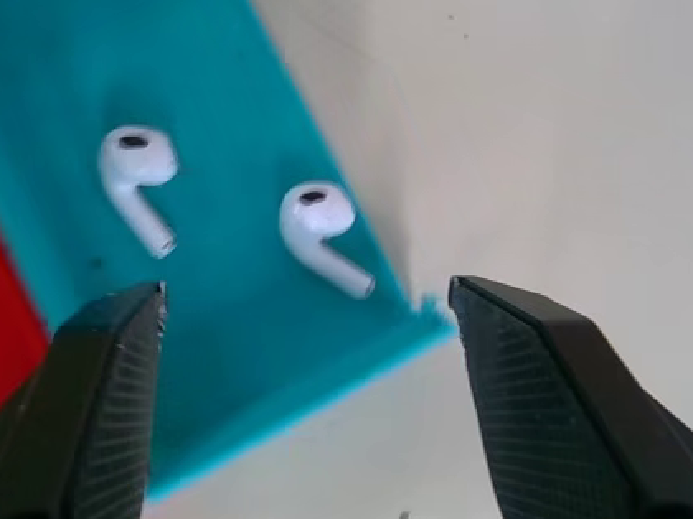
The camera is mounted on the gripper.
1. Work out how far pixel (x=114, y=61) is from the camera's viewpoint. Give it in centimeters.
16.9cm
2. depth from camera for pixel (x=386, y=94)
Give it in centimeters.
18.9cm
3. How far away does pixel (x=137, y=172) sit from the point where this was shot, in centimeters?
15.5cm
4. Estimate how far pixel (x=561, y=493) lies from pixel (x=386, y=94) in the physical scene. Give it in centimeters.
13.8cm
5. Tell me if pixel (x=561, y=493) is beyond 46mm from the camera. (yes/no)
yes
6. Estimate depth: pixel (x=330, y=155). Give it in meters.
0.176m
